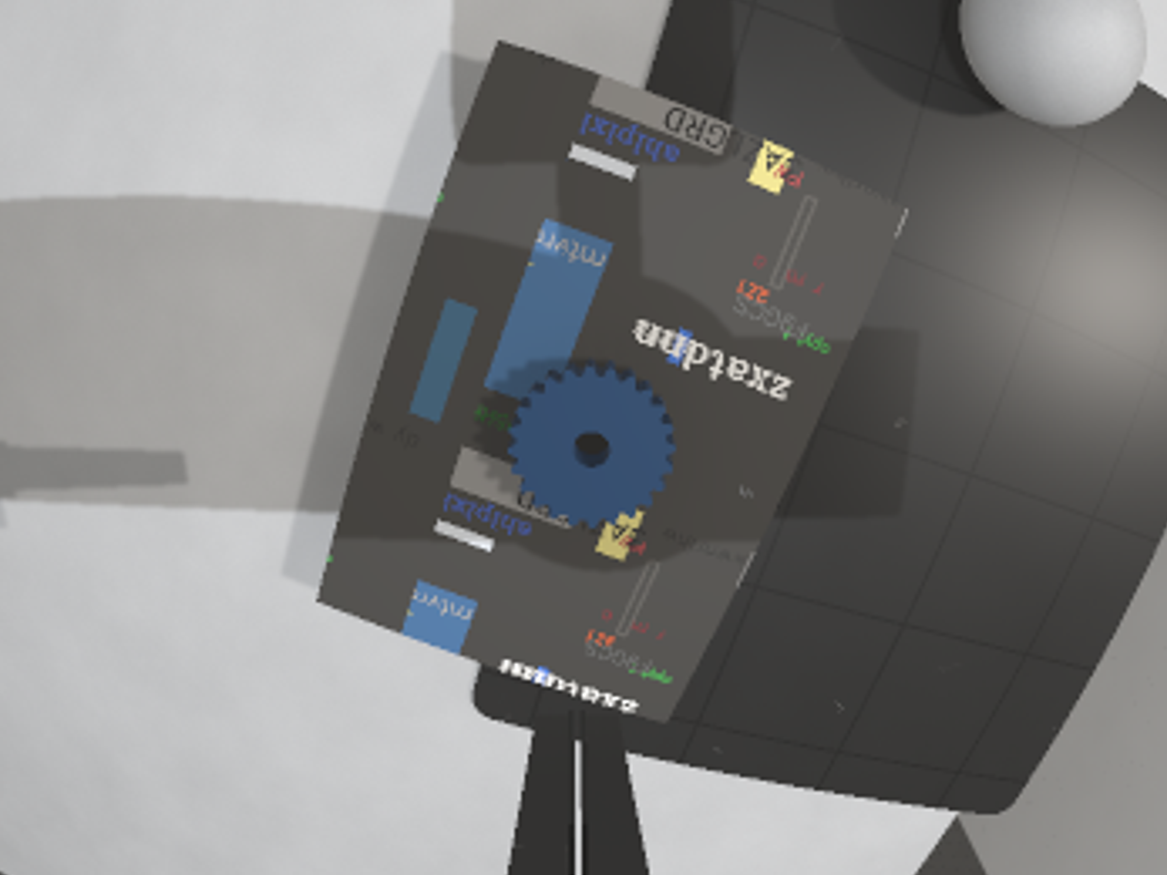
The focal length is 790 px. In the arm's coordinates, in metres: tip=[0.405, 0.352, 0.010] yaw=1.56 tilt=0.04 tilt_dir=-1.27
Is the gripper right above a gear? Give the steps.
Gear: pixel (593, 472)
Going straight down, the gripper lands at: (590, 497)
Offset right in the image ≈ 0.001 m
Offset up in the image ≈ 0.008 m
Image right, in the arm's axes = (cos(yaw), sin(yaw)) = (cos(1.56), sin(1.56)) = (0.011, 1.000)
Image up, in the arm's axes = (-sin(yaw), cos(yaw)) = (-1.000, 0.011)
Move = offset right × image right + offset up × image up = 0.001 × (0.011, 1.000) + 0.008 × (-1.000, 0.011) = (-0.008, 0.001) m
New position = tip + move = (0.405, 0.352) + (-0.008, 0.001) = (0.397, 0.353) m
Distance to move = √((-0.008)² + 0.001²) = 0.008 m
Lined up (within 0.02 m)? 0.008 < 0.02, so yes
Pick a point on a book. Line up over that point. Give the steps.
Book: pixel (600, 277)
Going straight down, the gripper lands at: (590, 497)
Offset right in the image ≈ 0.002 m
Offset up in the image ≈ 0.060 m
Image right, in the arm's axes = (cos(yaw), sin(yaw)) = (cos(1.56), sin(1.56)) = (0.011, 1.000)
Image up, in the arm's axes = (-sin(yaw), cos(yaw)) = (-1.000, 0.011)
Move = offset right × image right + offset up × image up = 0.002 × (0.011, 1.000) + 0.060 × (-1.000, 0.011) = (-0.060, 0.003) m
New position = tip + move = (0.405, 0.352) + (-0.060, 0.003) = (0.345, 0.355) m
Distance to move = √((-0.060)² + 0.003²) = 0.060 m
Already lined up (within 0.02 m)? 0.060 ≥ 0.02, so no
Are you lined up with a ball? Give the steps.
Ball: pixel (1054, 31)
Going straight down, the gripper lands at: (590, 497)
Offset right in the image ≈ 0.119 m
Offset up in the image ≈ 0.133 m
Image right, in the arm's axes = (cos(yaw), sin(yaw)) = (cos(1.56), sin(1.56)) = (0.011, 1.000)
Image up, in the arm's axes = (-sin(yaw), cos(yaw)) = (-1.000, 0.011)
Move = offset right × image right + offset up × image up = 0.119 × (0.011, 1.000) + 0.133 × (-1.000, 0.011) = (-0.132, 0.120) m
New position = tip + move = (0.405, 0.352) + (-0.132, 0.120) = (0.273, 0.472) m
Distance to move = √((-0.132)² + 0.120²) = 0.178 m
Lined up (within 0.02 m)? 0.178 ≥ 0.02, so no
